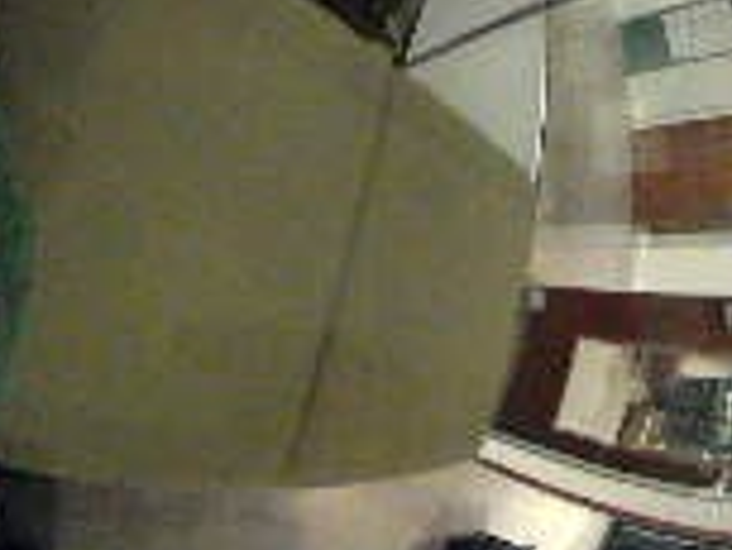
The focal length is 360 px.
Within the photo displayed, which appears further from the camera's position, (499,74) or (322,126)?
(499,74)

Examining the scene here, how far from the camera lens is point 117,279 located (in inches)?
13.22

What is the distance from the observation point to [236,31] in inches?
14.94

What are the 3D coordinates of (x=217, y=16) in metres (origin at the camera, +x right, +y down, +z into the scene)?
(-0.188, -0.330, 0.360)

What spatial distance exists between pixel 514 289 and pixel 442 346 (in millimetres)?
292

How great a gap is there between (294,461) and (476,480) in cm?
159.0

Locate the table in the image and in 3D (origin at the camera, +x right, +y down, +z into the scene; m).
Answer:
(232, 203), at (-0.164, -0.085, 0.413)

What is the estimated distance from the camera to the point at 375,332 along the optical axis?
0.59 m

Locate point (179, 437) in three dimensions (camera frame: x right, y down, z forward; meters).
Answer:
(-0.227, 0.215, 0.403)

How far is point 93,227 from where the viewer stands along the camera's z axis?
12.29 inches

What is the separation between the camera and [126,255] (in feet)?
1.11

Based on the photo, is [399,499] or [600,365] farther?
[600,365]

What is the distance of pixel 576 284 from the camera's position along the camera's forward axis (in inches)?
69.49

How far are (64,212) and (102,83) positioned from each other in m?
0.15

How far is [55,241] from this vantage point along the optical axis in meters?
0.29

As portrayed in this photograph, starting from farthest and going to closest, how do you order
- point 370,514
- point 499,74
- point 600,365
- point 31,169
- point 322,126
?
point 499,74, point 600,365, point 370,514, point 322,126, point 31,169

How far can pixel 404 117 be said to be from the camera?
587 mm

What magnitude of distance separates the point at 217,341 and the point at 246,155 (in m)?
0.24
